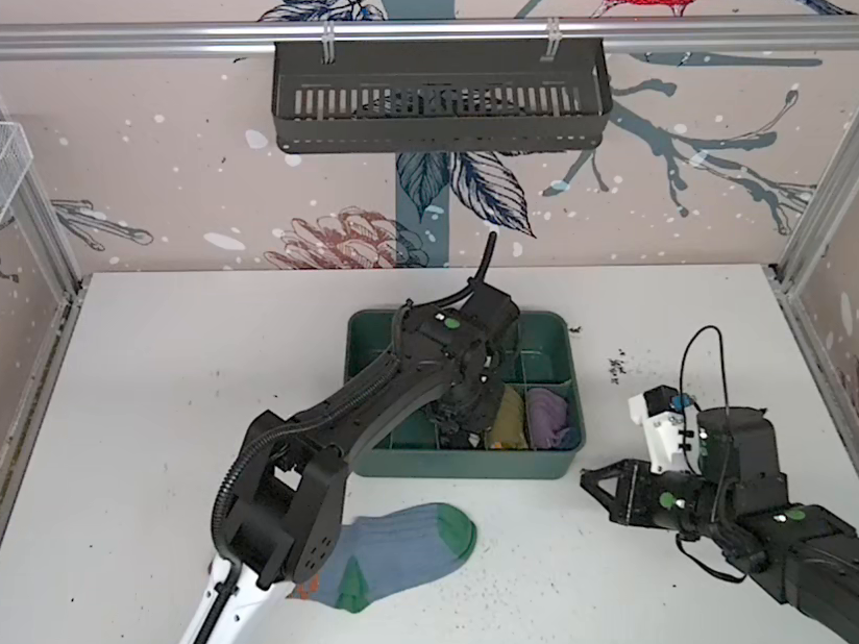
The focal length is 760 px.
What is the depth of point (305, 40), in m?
0.942
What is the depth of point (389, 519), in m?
0.950
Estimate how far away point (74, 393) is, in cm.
109.3
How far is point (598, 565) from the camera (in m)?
0.919
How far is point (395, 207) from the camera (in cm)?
118.2
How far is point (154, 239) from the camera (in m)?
1.222
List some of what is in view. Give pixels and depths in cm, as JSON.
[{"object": "black hanging wire basket", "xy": [360, 103], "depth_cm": 107.3}]
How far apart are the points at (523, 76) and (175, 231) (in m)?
0.586
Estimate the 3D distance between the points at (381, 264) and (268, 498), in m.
0.667
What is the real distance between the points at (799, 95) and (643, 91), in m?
0.213
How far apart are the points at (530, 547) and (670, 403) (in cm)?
26.8
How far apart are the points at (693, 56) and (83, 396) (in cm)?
96.0
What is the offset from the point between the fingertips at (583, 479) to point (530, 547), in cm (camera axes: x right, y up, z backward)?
-4.7, -9.7, -7.4
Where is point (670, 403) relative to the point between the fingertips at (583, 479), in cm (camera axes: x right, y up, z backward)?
7.2, 9.2, 7.4
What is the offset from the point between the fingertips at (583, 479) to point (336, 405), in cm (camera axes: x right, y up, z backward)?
-26.6, 10.1, 19.8
